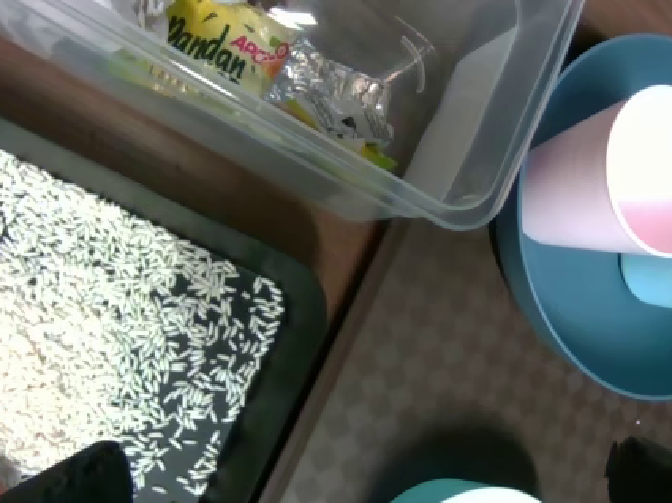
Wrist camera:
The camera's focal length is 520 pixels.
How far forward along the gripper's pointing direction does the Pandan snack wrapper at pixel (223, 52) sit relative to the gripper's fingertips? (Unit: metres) 0.185
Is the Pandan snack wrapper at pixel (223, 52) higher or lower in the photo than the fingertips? Higher
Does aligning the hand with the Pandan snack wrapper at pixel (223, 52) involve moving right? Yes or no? No
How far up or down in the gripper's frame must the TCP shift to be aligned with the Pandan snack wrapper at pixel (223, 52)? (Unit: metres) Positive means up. 0.065
